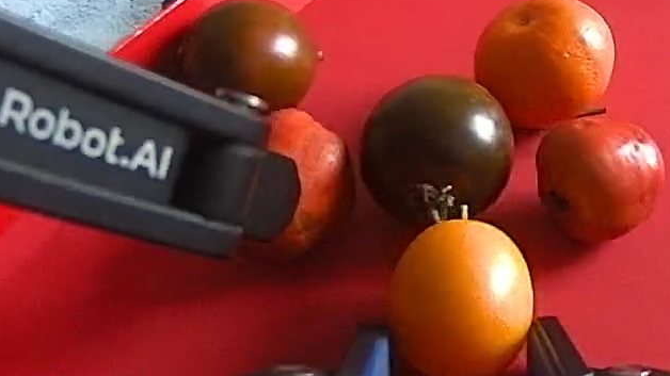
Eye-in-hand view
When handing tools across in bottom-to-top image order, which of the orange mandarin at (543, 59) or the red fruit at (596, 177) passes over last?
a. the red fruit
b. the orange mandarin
b. the orange mandarin
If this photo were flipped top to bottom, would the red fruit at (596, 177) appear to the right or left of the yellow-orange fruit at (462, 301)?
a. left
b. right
b. right
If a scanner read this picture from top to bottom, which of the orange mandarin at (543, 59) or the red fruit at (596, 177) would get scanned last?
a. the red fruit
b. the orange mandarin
a. the red fruit
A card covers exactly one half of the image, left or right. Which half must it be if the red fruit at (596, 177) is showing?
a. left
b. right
a. left
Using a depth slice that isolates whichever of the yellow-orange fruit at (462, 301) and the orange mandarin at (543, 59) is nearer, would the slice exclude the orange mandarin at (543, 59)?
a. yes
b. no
a. yes
